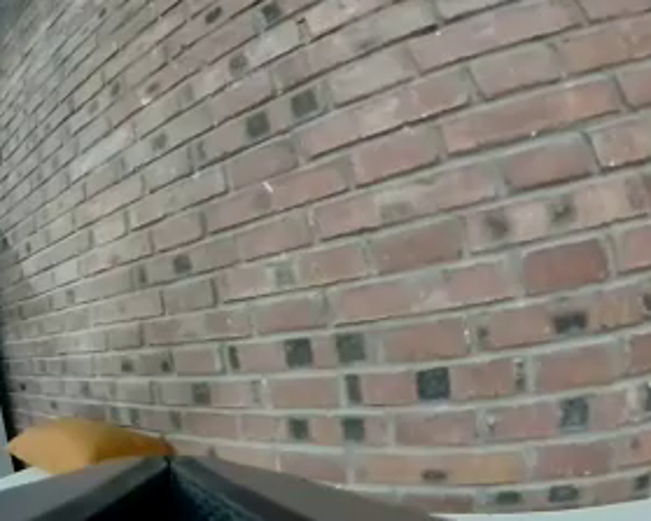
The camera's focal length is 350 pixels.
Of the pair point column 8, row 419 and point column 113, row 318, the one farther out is point column 8, row 419.
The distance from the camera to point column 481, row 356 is 18.3in.
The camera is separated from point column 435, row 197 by 19.0in.
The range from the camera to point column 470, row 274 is 18.5in.
